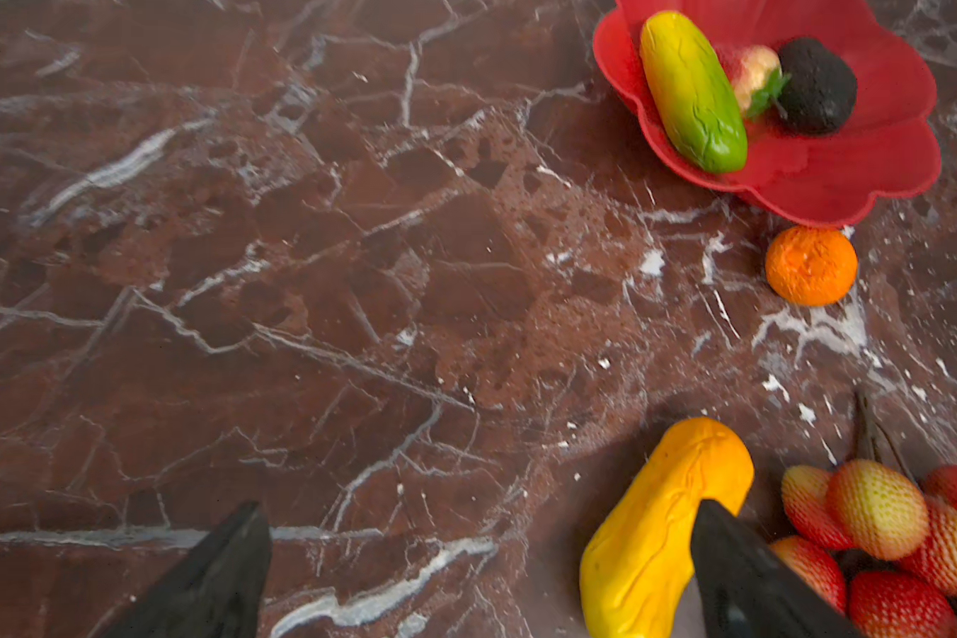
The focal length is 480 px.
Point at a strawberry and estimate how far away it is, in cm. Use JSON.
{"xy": [876, 503], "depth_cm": 20.6}
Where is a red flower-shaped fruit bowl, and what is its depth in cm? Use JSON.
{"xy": [754, 2], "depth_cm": 41.2}
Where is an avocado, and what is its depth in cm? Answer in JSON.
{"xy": [815, 103], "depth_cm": 34.1}
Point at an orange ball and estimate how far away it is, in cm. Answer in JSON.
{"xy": [810, 255], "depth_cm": 29.2}
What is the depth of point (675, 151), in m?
0.354
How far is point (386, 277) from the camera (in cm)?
30.9
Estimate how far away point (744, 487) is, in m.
0.241
